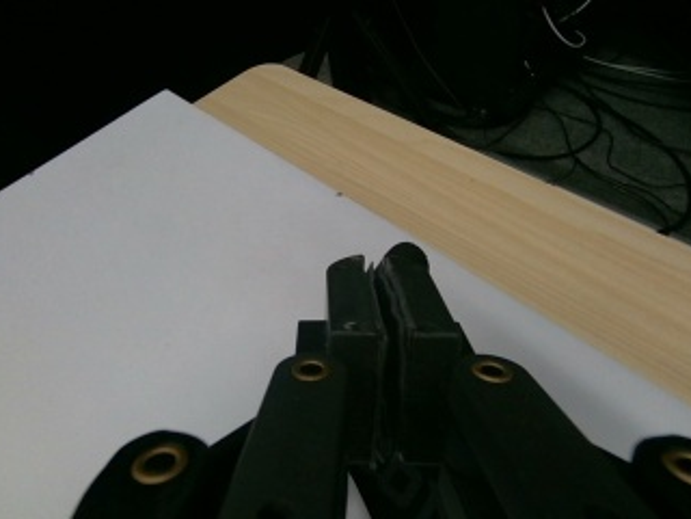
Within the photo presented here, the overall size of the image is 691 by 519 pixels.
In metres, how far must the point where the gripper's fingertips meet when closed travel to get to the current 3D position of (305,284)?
0.133

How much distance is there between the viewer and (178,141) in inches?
13.14

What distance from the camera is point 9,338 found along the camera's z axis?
24.5 cm

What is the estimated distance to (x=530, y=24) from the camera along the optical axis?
115.9 centimetres

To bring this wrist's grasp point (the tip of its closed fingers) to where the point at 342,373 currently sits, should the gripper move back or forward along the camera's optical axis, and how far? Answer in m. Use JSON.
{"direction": "back", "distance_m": 0.042}

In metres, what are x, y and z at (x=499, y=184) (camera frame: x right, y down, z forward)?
(0.097, -0.047, 0.300)

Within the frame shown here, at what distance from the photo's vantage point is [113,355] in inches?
9.08

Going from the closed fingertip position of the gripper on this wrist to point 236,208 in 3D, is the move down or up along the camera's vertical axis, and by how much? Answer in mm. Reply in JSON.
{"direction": "up", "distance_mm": 38}

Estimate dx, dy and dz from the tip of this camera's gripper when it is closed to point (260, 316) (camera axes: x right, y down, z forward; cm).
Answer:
(-4.7, 2.2, 12.2)

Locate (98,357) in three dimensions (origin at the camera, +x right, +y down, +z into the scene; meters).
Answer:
(-0.125, 0.050, 0.231)

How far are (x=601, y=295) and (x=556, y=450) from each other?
8.60 inches

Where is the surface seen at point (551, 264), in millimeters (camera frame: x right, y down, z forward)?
(112, 3, 260)

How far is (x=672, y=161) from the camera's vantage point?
1.163 m

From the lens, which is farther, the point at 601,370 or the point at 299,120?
the point at 299,120

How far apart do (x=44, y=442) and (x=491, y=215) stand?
0.859 feet

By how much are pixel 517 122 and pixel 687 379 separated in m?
1.232

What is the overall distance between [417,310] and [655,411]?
159 mm

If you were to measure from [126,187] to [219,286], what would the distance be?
0.120 meters

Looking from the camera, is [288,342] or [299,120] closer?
[288,342]

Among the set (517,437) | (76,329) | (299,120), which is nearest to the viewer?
(517,437)

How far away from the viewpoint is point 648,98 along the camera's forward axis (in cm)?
130.5

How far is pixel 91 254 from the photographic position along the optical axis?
10.90 inches

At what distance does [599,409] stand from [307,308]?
0.434 ft

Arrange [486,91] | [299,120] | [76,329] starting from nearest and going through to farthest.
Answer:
[76,329], [299,120], [486,91]

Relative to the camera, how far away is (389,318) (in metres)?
0.088

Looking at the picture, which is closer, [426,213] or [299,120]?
[426,213]

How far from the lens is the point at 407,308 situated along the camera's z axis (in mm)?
83
